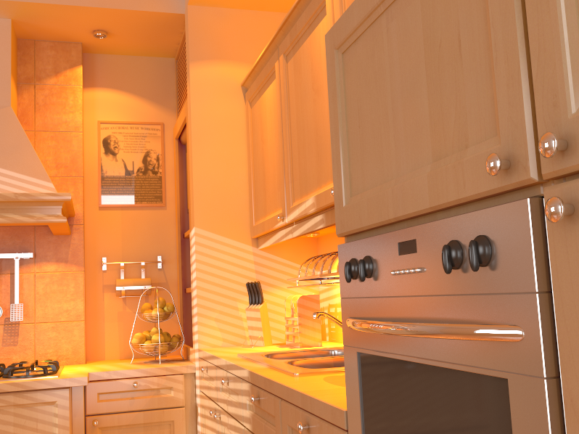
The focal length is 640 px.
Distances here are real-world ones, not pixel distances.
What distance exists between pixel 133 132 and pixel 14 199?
1023 millimetres

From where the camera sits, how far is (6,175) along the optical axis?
2874 mm

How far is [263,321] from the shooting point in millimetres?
2866

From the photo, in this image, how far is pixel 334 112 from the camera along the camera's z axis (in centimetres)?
125

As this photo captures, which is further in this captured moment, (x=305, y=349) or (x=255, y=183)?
(x=255, y=183)

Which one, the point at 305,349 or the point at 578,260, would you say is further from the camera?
the point at 305,349

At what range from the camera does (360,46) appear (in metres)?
1.15

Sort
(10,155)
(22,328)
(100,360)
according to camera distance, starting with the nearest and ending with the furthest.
1. (10,155)
2. (22,328)
3. (100,360)

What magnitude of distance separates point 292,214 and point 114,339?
159 cm

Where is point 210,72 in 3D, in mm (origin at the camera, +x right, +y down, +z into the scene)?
(-385, -697, 3109)

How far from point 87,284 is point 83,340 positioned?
0.33m

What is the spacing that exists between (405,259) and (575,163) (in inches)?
14.9

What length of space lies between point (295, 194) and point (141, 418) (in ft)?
4.31

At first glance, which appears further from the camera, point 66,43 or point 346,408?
point 66,43

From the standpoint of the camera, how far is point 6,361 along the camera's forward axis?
10.4 ft

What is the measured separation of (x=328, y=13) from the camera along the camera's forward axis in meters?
2.03

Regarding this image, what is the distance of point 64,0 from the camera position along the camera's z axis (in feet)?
10.0

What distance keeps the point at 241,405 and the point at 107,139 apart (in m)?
2.06

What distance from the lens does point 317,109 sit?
2169mm

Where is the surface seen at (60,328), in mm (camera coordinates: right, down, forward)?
(-1173, 571, 3273)

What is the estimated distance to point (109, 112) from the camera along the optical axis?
3638 millimetres

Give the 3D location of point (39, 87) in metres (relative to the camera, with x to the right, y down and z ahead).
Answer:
(-1.33, -0.69, 3.40)

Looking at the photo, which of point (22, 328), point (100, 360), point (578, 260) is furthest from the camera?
point (100, 360)
